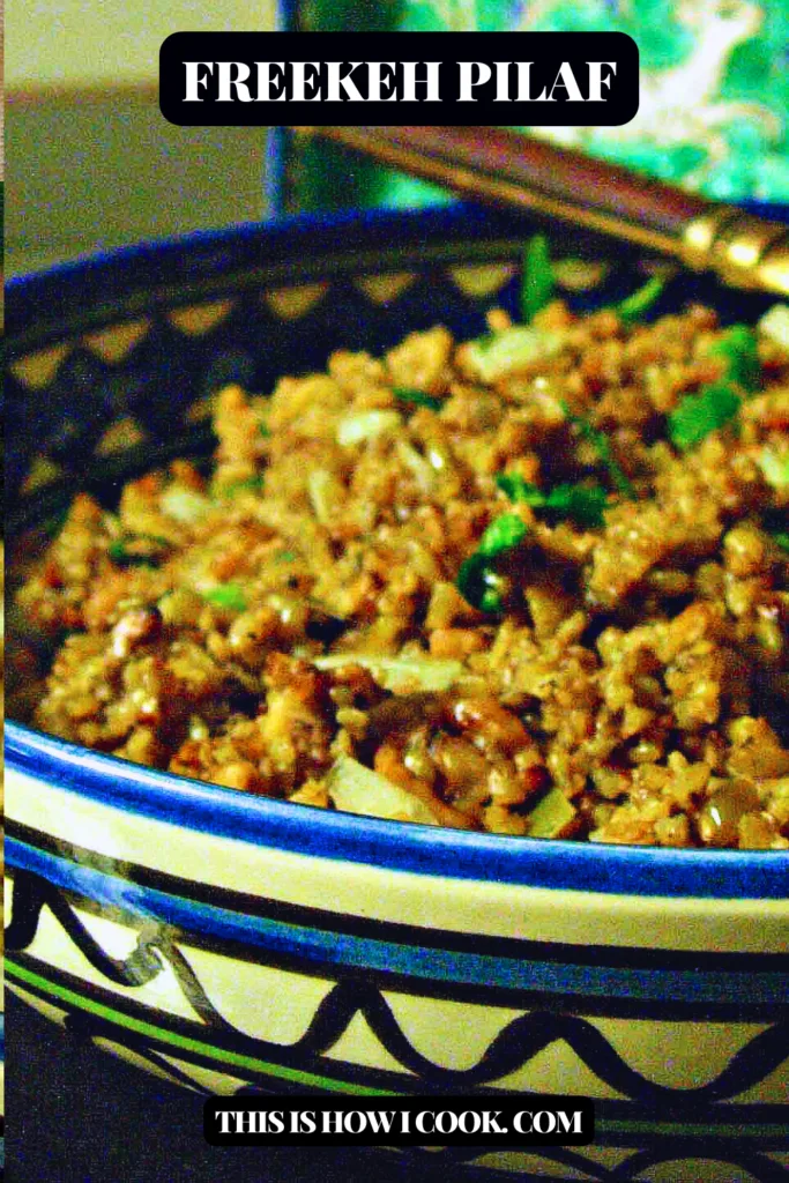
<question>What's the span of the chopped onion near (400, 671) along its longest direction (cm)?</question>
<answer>around 2.3 cm</answer>
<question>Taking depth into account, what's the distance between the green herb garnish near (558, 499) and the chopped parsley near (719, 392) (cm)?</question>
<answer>around 5.9 cm</answer>
